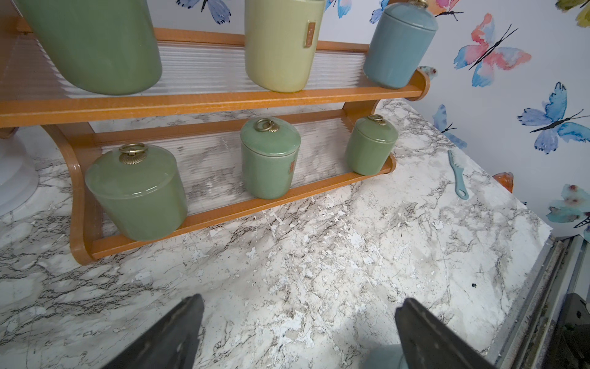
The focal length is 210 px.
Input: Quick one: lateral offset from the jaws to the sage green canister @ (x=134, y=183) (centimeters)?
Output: Roughly 15.2 centimeters left.
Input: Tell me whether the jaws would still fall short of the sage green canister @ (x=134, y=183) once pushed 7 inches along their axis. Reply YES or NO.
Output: NO.
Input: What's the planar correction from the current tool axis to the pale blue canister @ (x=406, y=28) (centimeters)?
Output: The sideways and vertical offset from the gripper's axis to the pale blue canister @ (x=406, y=28) is 13.0 centimeters right and 13.6 centimeters up.
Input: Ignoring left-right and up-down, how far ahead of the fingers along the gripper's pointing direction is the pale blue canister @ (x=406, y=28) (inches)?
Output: The pale blue canister @ (x=406, y=28) is 9.4 inches ahead.
